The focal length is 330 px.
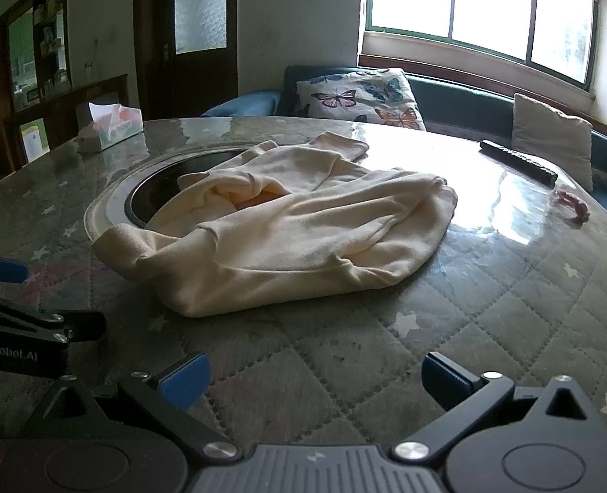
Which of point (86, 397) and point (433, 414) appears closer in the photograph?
point (86, 397)

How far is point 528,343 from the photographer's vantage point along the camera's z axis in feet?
0.574

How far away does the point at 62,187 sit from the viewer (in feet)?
1.305

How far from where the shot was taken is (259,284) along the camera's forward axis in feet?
0.668

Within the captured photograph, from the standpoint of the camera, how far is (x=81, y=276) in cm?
23.1

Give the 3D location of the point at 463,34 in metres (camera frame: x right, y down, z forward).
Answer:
(1.254, -1.760, 1.999)

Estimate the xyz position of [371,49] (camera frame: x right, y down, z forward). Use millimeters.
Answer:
(499, -1528, 2154)

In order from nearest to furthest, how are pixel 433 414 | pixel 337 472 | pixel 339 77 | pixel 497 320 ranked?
pixel 337 472 < pixel 433 414 < pixel 497 320 < pixel 339 77

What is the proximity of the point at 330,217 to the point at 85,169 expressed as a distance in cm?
44.6

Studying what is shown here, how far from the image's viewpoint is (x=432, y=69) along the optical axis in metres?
1.875

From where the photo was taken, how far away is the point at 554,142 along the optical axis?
4.645 feet

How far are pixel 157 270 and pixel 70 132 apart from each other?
3.156m

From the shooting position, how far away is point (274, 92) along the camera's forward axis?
1761 millimetres

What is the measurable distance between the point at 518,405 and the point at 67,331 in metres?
0.203

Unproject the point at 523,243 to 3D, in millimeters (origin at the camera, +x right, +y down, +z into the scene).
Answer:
(223, -8, 279)

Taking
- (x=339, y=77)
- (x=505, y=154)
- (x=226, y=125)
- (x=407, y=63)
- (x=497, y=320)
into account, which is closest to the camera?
(x=497, y=320)

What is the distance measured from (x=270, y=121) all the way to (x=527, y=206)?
49.3cm

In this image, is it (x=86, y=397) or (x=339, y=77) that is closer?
(x=86, y=397)

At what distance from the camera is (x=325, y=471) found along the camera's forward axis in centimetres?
4.7

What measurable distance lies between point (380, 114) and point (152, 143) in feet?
4.060

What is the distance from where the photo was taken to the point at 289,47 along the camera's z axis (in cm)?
178.0

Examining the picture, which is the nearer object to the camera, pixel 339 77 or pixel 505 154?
pixel 505 154

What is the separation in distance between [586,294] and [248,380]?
0.967 feet
